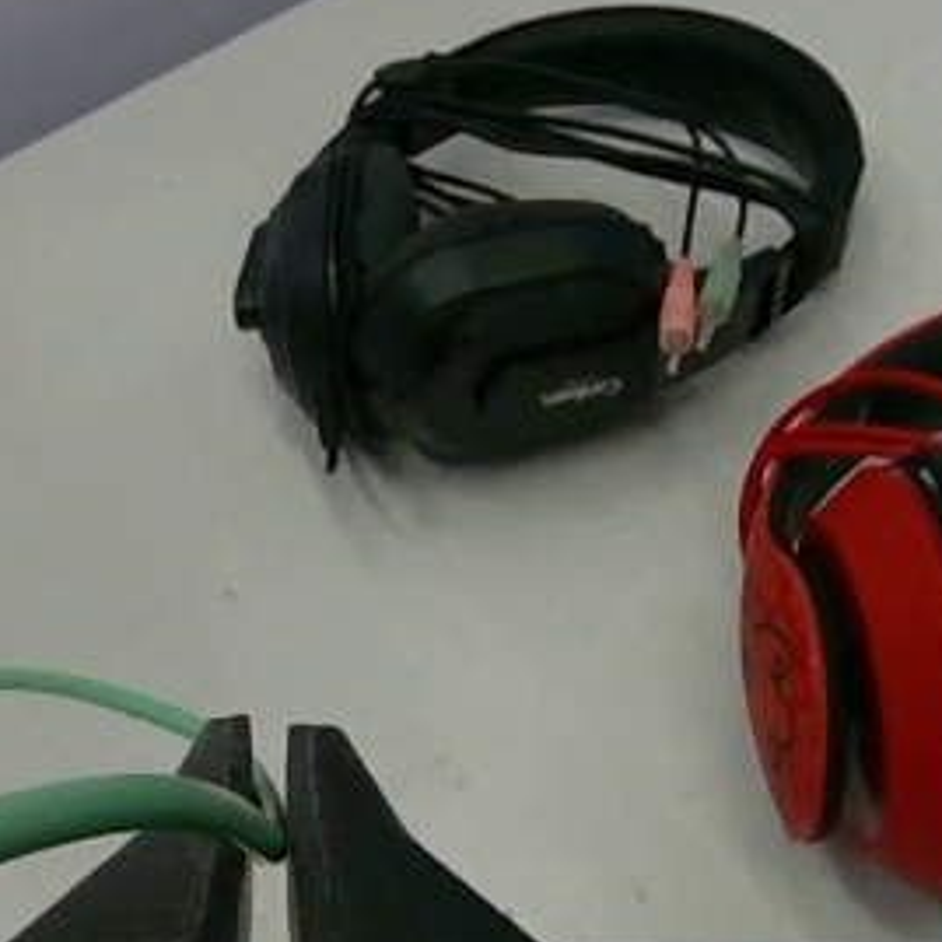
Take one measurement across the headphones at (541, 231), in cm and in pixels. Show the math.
Actual size: about 19.0 cm
Endpoints: (238, 327), (856, 133)
Apparent size = sqrt((856 - 238)^2 + (327 - 133)^2) = 648 px
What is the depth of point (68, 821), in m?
0.102
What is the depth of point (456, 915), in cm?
9.0
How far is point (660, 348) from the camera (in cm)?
36.1
